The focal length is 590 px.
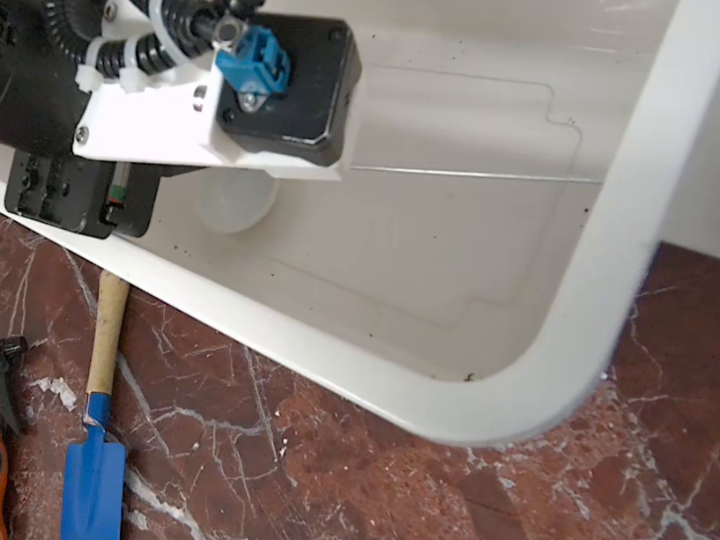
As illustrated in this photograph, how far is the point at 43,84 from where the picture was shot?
171 millimetres

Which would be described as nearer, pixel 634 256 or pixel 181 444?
pixel 634 256

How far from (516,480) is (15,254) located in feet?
1.384

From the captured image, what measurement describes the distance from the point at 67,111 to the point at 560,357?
0.519ft

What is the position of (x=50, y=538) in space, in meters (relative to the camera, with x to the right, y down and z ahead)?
(-0.210, 0.175, 0.374)

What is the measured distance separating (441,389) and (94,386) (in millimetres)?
300

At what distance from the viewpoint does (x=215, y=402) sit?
37.2 cm

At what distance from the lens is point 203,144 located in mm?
164

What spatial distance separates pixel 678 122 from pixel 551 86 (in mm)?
216

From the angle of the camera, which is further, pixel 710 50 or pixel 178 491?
pixel 178 491

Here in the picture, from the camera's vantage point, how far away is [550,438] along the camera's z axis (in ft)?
1.037

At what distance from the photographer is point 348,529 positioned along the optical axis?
326 millimetres

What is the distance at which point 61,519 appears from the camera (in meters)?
0.377

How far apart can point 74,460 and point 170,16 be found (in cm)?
33.7

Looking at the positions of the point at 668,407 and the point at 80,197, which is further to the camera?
the point at 668,407

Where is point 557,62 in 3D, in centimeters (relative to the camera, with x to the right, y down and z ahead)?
(10.1, -10.8, 37.2)

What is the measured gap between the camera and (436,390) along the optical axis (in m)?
0.160

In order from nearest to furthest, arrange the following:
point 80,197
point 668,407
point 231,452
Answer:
point 80,197 < point 668,407 < point 231,452

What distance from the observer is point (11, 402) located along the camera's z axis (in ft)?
1.354

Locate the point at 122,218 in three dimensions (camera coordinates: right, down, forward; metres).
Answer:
(-0.085, -0.017, 0.200)

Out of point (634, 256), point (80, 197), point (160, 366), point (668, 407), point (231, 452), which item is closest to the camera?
point (634, 256)

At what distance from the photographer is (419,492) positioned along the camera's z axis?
0.323 m

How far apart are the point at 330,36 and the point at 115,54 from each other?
63mm
